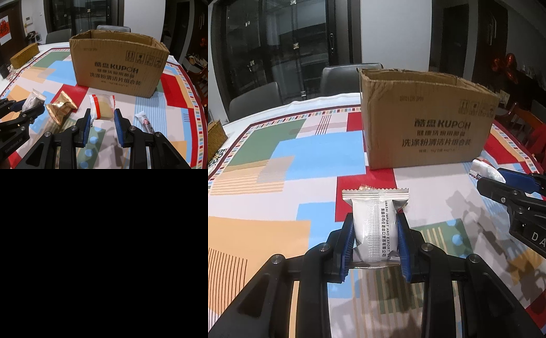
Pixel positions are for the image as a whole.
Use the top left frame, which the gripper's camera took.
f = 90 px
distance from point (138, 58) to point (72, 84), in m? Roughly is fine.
~0.22 m
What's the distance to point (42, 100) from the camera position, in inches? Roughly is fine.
~5 in
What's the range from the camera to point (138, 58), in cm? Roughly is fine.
~17 cm
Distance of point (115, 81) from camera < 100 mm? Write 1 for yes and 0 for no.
0
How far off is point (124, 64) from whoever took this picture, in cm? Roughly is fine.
~19 cm
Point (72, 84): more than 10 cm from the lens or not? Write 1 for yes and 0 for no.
1
